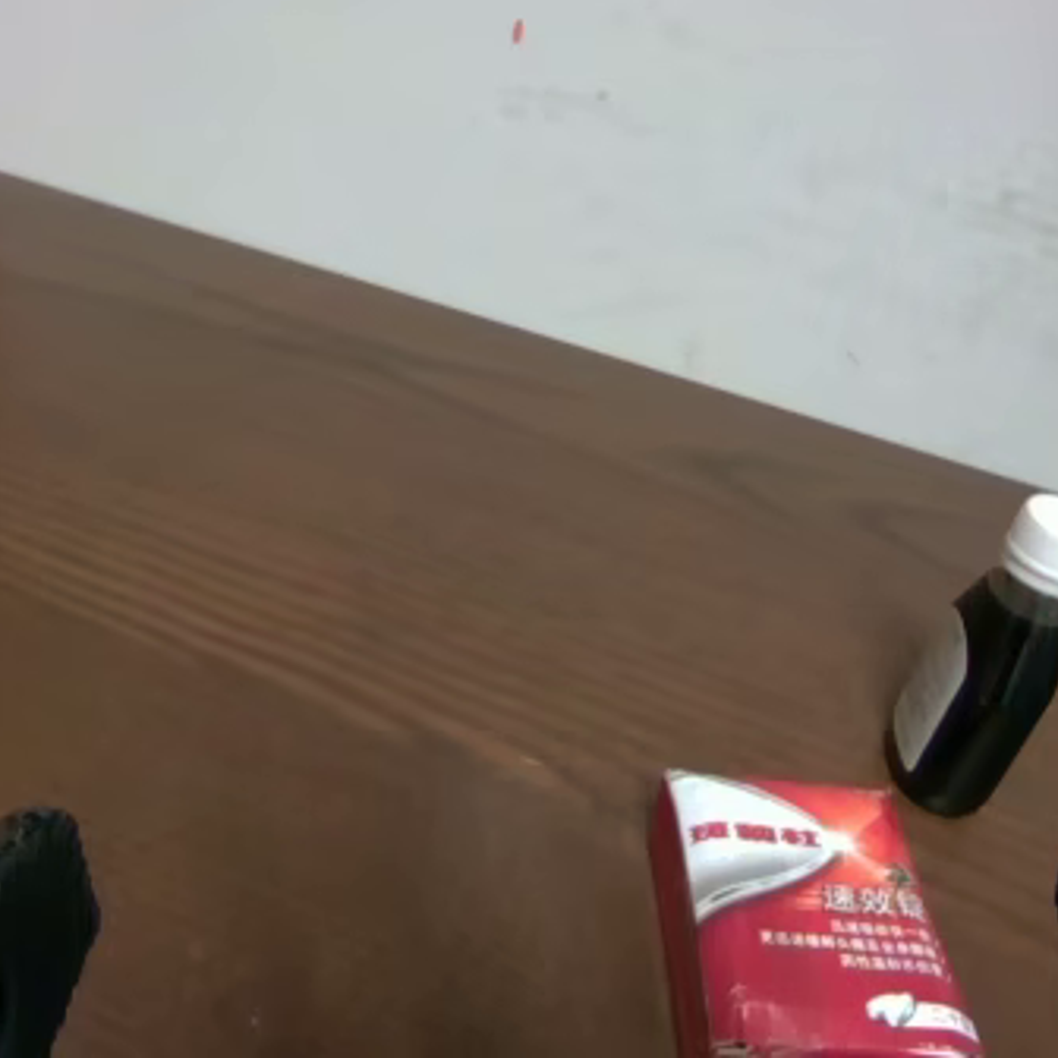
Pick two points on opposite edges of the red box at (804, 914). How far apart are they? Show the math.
Physical size ≈ 6.9 cm
Endpoints: (662, 914), (927, 914)
Size in pixels = 927 - 662 = 265 px
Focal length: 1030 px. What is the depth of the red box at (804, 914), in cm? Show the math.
Depth = focal length * physical size / size in pixels = 1030 * 6.9 / 265 = 26.8 cm
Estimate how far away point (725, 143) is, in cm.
55.5
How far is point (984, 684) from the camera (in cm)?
33.0
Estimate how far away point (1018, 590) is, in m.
0.320
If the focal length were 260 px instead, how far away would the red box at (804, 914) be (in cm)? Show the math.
Depth = focal length * physical size / size in pixels = 260 * 6.9 / 265 = 6.8 cm
